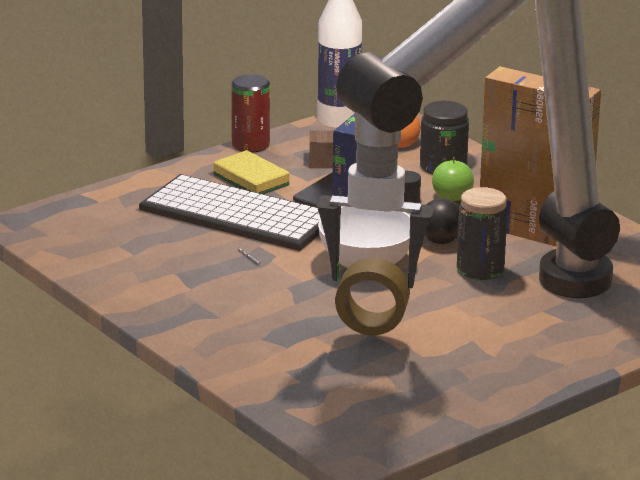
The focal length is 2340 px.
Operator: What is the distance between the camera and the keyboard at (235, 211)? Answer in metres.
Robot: 3.79
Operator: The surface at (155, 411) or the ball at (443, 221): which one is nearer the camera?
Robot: ball at (443, 221)
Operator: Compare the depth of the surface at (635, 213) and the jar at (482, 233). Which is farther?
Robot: surface at (635, 213)
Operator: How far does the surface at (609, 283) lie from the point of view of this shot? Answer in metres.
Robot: 3.59
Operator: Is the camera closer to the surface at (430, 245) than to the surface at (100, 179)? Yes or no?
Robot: Yes.
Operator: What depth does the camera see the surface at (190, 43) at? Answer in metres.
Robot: 6.50
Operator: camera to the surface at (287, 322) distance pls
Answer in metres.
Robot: 3.50
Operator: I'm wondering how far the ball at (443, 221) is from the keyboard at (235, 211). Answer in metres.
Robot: 0.35
